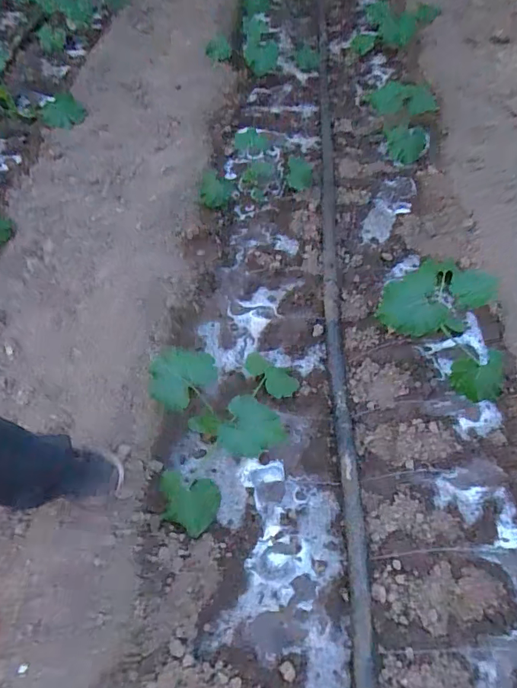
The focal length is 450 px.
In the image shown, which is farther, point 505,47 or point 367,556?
point 505,47

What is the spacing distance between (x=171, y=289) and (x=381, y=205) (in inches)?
31.41

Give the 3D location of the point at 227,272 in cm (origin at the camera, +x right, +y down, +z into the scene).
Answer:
(-9.2, -21.5, 134.7)

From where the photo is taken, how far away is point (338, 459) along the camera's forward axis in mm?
1040

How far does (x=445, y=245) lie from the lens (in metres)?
1.40

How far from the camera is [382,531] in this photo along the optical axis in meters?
0.96

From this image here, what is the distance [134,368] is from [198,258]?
0.41 meters

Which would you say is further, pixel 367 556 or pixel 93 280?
pixel 93 280

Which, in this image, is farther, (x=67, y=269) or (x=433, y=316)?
(x=67, y=269)

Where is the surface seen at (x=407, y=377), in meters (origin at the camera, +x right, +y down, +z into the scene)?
(0.386, 0.087, 1.160)

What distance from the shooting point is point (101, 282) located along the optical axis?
131.1 cm

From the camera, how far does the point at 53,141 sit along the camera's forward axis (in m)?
1.77

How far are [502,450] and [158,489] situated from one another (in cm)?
80.0

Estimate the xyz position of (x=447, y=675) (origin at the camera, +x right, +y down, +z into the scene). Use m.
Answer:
(0.346, 0.607, 0.816)

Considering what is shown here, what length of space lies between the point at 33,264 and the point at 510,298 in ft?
4.45

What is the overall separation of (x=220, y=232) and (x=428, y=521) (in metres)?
1.04

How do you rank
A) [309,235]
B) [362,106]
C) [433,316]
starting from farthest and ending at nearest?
[362,106] → [309,235] → [433,316]

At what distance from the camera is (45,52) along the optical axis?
219.5 centimetres

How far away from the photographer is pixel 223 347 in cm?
124.7

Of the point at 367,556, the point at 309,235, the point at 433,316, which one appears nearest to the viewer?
the point at 367,556

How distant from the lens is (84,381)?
1147mm

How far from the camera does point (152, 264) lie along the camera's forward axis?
131.5 centimetres

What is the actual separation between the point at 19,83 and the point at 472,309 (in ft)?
7.70
